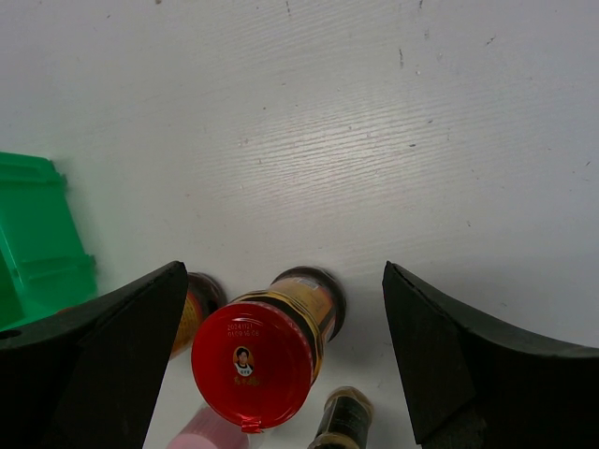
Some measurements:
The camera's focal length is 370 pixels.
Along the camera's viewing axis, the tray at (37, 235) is 12.8 inches out.
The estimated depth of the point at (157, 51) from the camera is 13.3 inches.
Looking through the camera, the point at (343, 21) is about 11.5 inches away.
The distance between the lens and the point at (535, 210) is 10.4 inches.
